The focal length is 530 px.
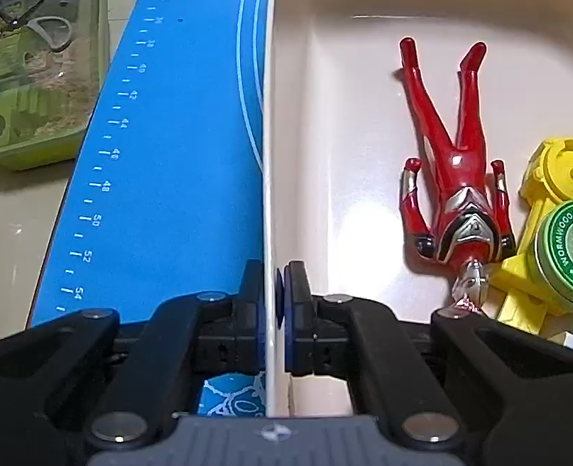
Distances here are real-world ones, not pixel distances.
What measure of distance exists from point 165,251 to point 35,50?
0.588 m

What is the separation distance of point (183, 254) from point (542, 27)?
0.254 meters

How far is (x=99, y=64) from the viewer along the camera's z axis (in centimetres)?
72.2

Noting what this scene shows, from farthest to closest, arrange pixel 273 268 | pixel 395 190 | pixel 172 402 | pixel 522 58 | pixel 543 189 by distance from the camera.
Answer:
pixel 522 58 > pixel 395 190 > pixel 543 189 > pixel 273 268 > pixel 172 402

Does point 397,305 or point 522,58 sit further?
point 522,58

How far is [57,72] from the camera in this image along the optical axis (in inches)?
26.62

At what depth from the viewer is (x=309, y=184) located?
0.251 metres

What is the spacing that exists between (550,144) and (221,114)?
0.570ft

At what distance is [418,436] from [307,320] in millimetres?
49

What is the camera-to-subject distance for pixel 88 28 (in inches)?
27.86

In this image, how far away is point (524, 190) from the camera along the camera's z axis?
0.247 metres

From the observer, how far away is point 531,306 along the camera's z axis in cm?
21.0

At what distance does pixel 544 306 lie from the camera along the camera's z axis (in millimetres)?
208

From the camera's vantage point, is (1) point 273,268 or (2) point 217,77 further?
(2) point 217,77

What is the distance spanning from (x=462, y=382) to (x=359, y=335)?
20 millimetres

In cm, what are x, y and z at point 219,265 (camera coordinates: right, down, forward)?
(-3.1, 1.6, 25.0)

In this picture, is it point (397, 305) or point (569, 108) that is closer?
point (397, 305)

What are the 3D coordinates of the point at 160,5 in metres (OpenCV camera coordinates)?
(-0.082, -0.145, 0.312)

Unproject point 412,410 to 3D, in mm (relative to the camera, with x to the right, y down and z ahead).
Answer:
(17, 24, 67)

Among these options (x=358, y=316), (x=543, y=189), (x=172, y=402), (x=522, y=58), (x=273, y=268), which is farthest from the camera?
(x=522, y=58)

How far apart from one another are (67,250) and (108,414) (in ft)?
0.682

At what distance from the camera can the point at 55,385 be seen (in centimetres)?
6.9

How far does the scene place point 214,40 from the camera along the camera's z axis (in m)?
0.299
